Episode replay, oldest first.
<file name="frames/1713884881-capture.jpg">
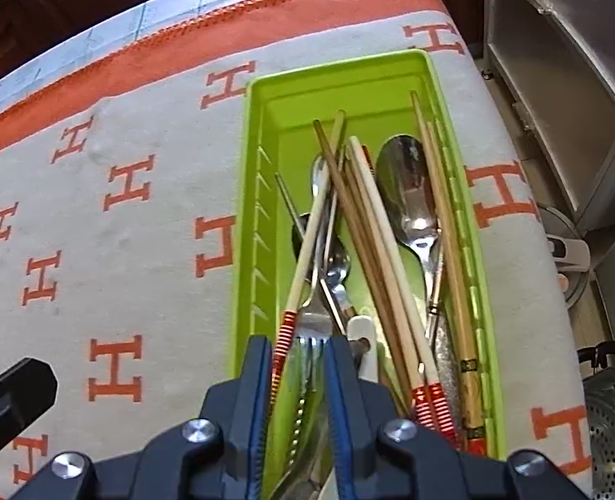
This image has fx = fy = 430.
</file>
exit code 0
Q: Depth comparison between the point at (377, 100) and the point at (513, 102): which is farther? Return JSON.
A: {"answer": "point at (513, 102)"}
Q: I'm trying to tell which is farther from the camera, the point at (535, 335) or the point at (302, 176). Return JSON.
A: {"answer": "point at (302, 176)"}
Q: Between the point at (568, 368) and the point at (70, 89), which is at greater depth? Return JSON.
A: {"answer": "point at (70, 89)"}
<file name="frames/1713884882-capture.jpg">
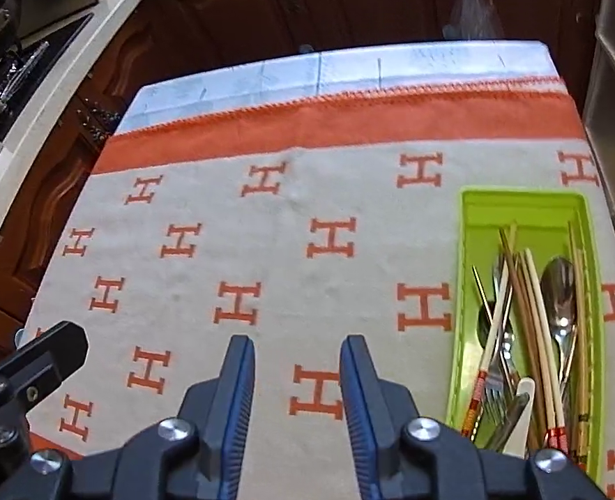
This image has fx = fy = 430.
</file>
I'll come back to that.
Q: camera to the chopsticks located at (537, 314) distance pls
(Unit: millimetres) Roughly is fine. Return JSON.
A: {"answer_mm": 300}
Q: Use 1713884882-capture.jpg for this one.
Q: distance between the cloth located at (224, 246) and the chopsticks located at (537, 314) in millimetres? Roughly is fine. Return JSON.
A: {"answer_mm": 310}
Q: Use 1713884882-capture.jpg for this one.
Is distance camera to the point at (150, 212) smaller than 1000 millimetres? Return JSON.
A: {"answer": true}
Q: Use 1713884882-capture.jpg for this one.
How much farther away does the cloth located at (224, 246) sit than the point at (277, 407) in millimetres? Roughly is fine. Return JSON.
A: {"answer_mm": 101}
